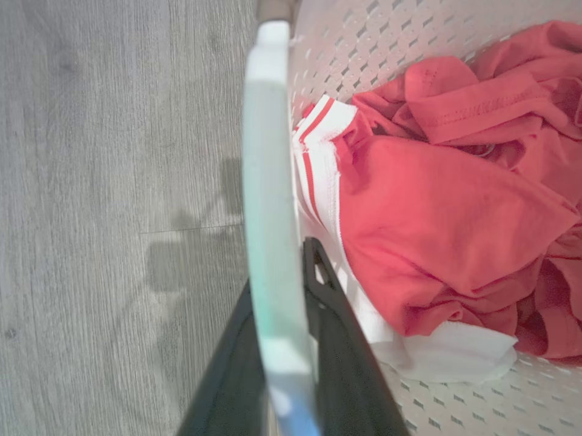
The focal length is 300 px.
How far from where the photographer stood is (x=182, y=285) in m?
0.284

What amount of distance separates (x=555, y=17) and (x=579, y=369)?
0.204m

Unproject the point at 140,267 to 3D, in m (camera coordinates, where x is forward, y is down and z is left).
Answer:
(0.281, 0.046, 0.139)

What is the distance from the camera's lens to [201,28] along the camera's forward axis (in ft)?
0.945

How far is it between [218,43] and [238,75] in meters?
0.038

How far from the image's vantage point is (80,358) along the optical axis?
0.277 m

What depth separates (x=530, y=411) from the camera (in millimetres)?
152

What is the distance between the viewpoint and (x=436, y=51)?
0.524 ft

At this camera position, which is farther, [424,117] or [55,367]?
[55,367]

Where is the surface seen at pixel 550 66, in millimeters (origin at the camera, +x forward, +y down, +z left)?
(149, -83, -142)

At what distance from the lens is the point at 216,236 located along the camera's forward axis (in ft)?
0.942

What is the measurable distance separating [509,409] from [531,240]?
0.304ft

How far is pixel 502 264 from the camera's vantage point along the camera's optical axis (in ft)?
0.510

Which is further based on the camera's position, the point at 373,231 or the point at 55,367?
the point at 55,367

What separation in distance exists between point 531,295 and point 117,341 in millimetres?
333

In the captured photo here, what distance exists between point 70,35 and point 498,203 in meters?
0.384

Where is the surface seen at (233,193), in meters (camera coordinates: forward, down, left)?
(0.289, -0.024, 0.056)

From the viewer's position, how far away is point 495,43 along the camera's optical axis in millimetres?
161

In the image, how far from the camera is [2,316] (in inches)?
10.66

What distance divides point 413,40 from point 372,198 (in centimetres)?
8.7

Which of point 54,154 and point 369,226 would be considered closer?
point 369,226
